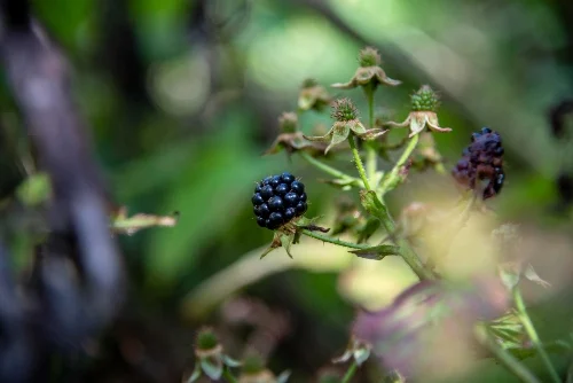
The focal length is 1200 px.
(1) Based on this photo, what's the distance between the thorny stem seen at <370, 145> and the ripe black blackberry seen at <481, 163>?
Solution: 0.041 meters
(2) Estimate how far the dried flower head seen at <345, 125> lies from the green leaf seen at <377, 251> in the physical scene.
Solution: 0.035 meters
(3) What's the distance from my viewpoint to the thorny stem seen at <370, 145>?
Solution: 0.350 meters
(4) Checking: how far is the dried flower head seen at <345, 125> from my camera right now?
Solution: 0.319 meters
